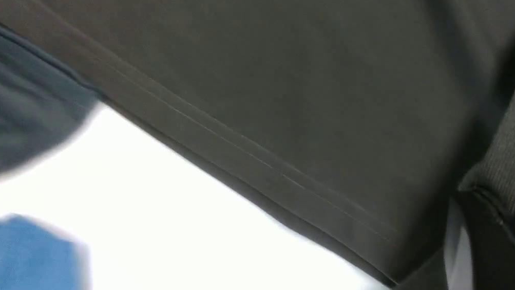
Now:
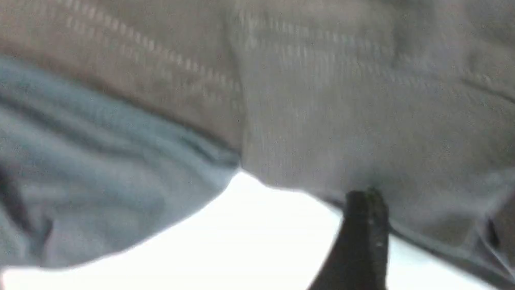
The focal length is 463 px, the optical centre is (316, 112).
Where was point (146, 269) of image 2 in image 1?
[13, 182]
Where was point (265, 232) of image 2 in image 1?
[102, 155]
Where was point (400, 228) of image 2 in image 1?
on the gripper
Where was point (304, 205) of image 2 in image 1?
[130, 134]
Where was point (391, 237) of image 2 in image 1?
on the gripper
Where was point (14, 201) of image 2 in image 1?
out of view
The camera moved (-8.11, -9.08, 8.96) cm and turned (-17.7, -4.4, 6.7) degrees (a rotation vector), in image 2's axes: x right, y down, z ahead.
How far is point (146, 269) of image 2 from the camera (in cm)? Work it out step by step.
Same point in image 1: (13, 182)
Lens distortion: small
Without the rotation = (13, 182) rotated by (17.7, 4.4, -6.7) degrees = (65, 69)
Parallax in y = 69 − 269 = -200 px
Pixels from centre = 69 − 112 = -43 px
Depth = (focal length × move down − pixels from centre × move ahead) ÷ parallax = (463 × (-9.08) − (-43) × 8.96) ÷ (-200) = (-4204.04 − (-385.28)) ÷ (-200) = -3818.76 ÷ (-200) = 19.1 cm
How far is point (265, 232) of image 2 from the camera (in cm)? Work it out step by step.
Same point in image 1: (102, 155)
Lens distortion: small
Without the rotation = (102, 155) rotated by (17.7, 4.4, -6.7) degrees = (140, 34)
Parallax in y = 34 − 232 = -198 px
Pixels from centre = 34 − 112 = -78 px
Depth = (focal length × move down − pixels from centre × move ahead) ÷ parallax = (463 × (-9.08) − (-78) × 8.96) ÷ (-198) = (-4204.04 − (-698.88)) ÷ (-198) = -3505.16 ÷ (-198) = 17.7 cm
